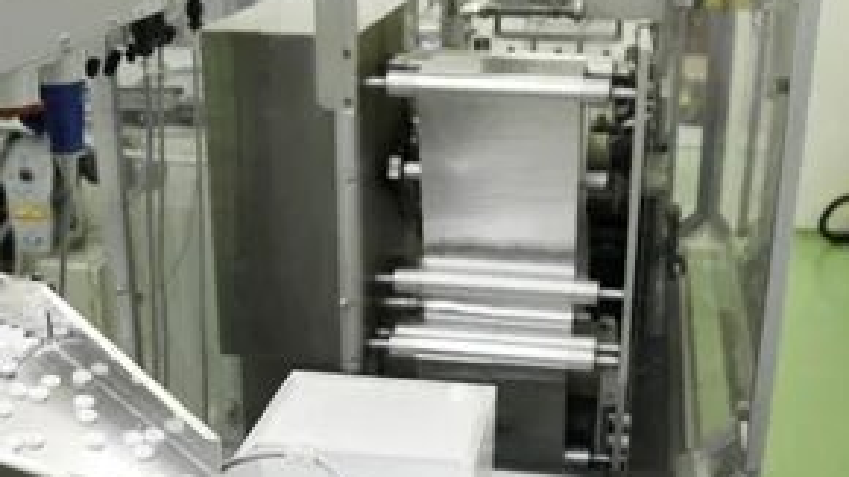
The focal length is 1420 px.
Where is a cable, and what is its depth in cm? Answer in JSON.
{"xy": [203, 226], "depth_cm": 187.3}
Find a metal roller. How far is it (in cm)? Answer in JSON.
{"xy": [496, 349], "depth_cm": 181.2}
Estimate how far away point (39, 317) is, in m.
1.24
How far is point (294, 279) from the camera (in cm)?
181.1
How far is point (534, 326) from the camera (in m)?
1.83
